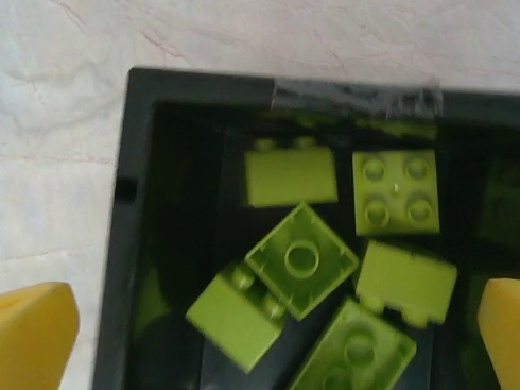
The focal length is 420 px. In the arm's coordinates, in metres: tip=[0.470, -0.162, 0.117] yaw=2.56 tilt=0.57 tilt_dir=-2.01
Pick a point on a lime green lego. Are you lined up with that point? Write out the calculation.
Lime green lego: at (302, 260)
Spot straight below the gripper: (293, 256)
Gap right in the picture ≈ 0.003 m
Gap up in the picture ≈ -0.001 m
Picture right, in the arm's axes = (cos(yaw), sin(yaw)) = (cos(2.56), sin(2.56)) = (-0.836, 0.549)
Picture up, in the arm's axes = (-sin(yaw), cos(yaw)) = (-0.549, -0.836)
Move = gap right * picture right + gap up * picture up = 0.003 * (-0.836, 0.549) + (-0.001) * (-0.549, -0.836) = (-0.002, 0.002) m
Target = tip + move = (0.470, -0.162) + (-0.002, 0.002) = (0.468, -0.160) m
Distance to move = sqrt((-0.002)^2 + 0.002^2) = 0.003 m
Lined up (within 0.02 m)? 0.003 < 0.02, so yes
